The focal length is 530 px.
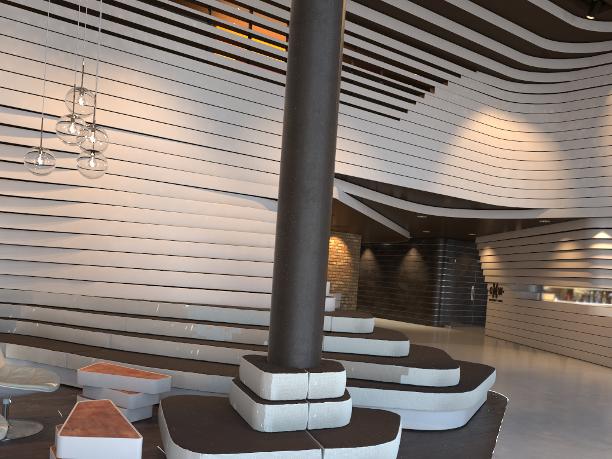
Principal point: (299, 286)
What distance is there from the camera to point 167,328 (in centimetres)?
567

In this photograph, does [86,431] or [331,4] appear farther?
[331,4]

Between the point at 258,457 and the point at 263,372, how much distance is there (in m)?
0.57

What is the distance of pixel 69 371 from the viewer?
5450 millimetres

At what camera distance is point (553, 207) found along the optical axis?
390 inches

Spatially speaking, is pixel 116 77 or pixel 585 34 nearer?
pixel 116 77

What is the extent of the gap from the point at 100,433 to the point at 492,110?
929 cm

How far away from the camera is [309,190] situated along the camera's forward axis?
11.3ft

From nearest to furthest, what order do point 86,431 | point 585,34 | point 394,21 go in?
point 86,431 → point 394,21 → point 585,34

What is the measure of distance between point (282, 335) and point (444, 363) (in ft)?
7.63

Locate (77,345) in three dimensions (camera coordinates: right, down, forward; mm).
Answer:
(-2464, 649, 5835)

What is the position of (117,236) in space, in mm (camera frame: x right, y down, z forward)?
(-2200, -604, 6353)

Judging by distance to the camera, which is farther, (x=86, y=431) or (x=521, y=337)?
(x=521, y=337)

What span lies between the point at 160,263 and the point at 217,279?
70 cm

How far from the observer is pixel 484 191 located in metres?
9.84

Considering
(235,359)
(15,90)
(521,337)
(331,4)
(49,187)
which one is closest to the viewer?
(331,4)

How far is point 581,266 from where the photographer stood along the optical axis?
10.3m

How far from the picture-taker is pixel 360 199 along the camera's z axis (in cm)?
927

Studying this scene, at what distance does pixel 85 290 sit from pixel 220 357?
6.68ft

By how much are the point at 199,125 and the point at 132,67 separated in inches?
39.9

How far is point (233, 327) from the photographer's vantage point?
18.1ft

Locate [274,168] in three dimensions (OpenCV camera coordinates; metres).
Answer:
(-0.36, -1.64, 7.35)

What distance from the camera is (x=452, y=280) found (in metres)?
15.9
